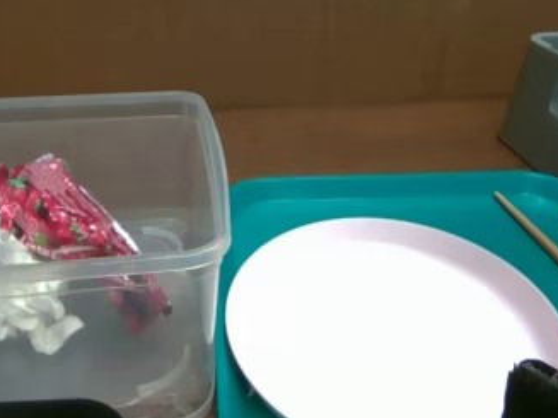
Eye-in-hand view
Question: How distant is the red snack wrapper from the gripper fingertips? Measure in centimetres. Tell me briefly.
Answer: From the fingertips, the distance to the red snack wrapper comes to 24.3 cm.

